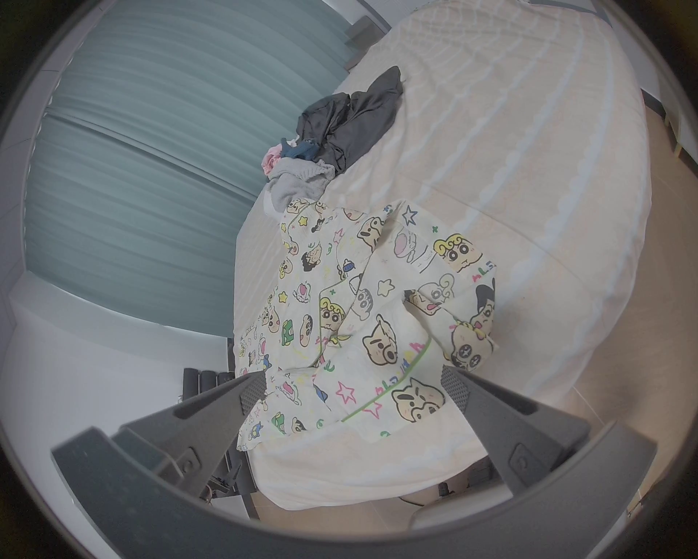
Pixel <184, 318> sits 1580 mm from the camera.
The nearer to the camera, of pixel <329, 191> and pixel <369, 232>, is pixel <369, 232>.
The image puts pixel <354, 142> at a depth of 367 mm.
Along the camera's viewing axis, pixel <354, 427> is 172 mm out.
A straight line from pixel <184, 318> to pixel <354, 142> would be 2253 mm long.
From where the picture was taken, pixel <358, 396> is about 177 mm away.
